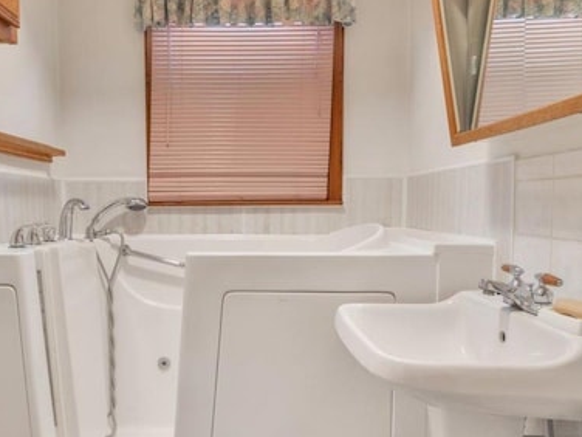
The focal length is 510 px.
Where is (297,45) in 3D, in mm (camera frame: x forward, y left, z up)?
(2464, -22, 798)

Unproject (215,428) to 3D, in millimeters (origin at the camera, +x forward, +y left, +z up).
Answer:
(1384, 210, -585)

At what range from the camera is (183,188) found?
245 centimetres

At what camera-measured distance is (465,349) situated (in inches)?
52.0

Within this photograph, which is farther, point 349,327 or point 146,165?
point 146,165

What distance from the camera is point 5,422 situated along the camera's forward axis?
133 centimetres

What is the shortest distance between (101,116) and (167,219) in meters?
0.59

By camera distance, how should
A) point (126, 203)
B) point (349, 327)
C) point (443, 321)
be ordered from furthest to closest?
point (126, 203) > point (443, 321) > point (349, 327)

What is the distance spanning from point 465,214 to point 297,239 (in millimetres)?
785

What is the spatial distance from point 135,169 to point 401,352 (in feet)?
5.39

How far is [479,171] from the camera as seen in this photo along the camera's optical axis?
1708 millimetres

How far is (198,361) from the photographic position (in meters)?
1.38

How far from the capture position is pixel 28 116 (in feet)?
6.45

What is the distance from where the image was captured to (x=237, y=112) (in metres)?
2.45

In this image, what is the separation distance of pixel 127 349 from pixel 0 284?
82 centimetres

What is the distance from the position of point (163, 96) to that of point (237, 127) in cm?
38

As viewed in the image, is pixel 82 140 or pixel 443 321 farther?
pixel 82 140

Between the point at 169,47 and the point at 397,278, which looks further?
the point at 169,47

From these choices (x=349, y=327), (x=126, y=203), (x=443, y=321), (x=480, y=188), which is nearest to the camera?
(x=349, y=327)

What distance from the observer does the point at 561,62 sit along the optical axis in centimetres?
114

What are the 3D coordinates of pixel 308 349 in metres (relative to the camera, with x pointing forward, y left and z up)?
(1.40, -0.05, -0.36)

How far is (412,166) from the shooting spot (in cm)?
248

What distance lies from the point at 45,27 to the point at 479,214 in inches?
75.7
